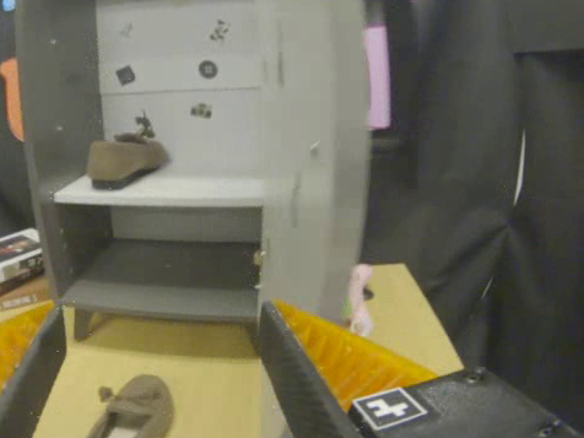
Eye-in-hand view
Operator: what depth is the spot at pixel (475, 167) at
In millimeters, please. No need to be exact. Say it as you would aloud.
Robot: one thousand forty-five millimetres
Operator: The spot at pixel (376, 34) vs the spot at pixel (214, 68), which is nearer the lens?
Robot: the spot at pixel (214, 68)
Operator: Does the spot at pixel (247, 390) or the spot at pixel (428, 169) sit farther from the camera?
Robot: the spot at pixel (428, 169)
